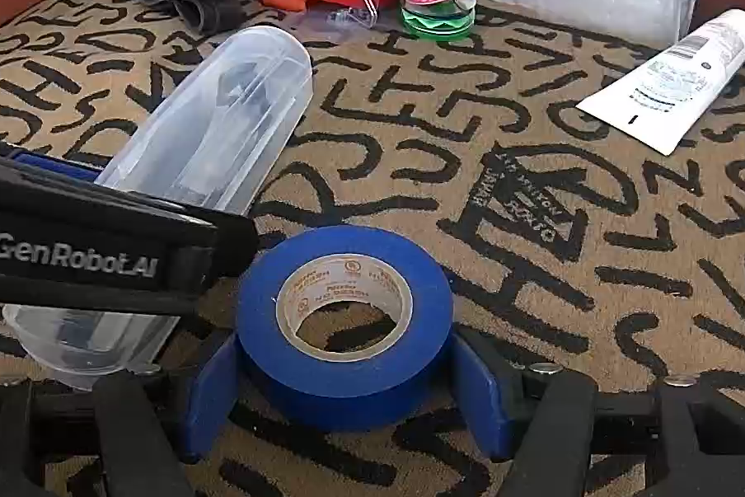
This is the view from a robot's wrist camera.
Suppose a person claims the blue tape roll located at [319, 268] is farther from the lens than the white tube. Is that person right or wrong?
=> wrong
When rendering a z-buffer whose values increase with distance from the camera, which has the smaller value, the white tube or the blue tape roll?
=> the blue tape roll
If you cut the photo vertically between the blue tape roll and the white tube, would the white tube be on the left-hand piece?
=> no
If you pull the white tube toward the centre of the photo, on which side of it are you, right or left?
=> left
